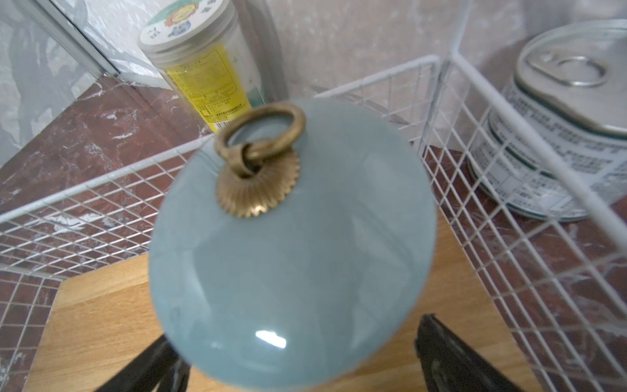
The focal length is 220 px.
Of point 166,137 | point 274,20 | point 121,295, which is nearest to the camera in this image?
point 121,295

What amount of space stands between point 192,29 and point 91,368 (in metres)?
0.227

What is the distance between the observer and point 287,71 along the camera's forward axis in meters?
0.226

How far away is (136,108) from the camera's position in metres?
0.304

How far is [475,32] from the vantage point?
13.5 centimetres

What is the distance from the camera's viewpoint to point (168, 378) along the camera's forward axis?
0.081m

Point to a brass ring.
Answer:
(298, 124)

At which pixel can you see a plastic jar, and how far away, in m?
(203, 67), 0.177 m

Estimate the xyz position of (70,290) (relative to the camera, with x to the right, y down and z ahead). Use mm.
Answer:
(-192, 70, 179)

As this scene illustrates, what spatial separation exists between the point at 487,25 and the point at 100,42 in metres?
0.515

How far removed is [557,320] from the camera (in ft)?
0.365

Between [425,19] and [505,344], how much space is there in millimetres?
176

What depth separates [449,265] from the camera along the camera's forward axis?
0.399ft

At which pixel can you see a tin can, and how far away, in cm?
(559,136), 9.6 cm

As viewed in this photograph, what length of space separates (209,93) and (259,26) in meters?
0.074

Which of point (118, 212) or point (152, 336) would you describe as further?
point (118, 212)

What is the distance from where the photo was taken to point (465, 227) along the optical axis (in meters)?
0.140

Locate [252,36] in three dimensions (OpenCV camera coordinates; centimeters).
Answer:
(-5.2, -14.5, 21.3)

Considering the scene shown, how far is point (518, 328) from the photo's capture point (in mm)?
114
